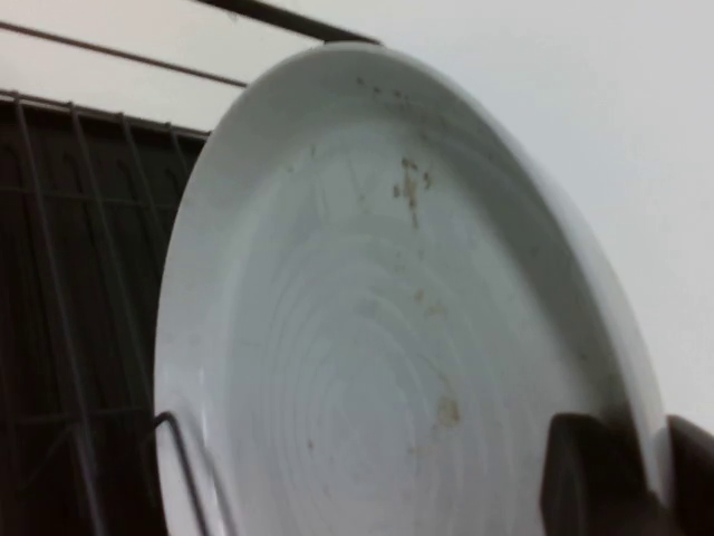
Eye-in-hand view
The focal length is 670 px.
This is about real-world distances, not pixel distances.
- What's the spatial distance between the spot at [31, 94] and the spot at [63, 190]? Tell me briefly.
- approx 0.074 m
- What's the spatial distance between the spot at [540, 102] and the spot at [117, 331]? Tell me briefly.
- approx 0.273 m
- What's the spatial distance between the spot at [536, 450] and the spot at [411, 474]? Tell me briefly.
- approx 0.039 m
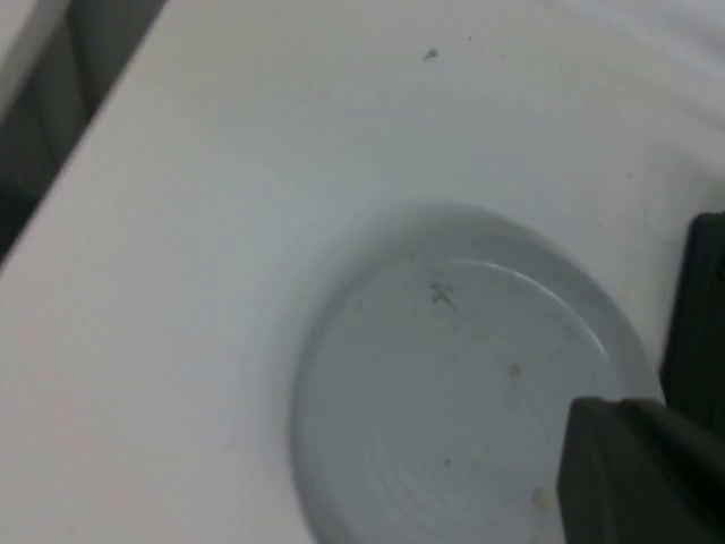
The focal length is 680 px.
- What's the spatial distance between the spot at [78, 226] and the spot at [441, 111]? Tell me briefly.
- approx 0.207 m
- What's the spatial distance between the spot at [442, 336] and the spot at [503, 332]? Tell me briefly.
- approx 0.035 m
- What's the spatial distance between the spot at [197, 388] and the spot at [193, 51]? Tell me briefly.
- approx 0.180 m
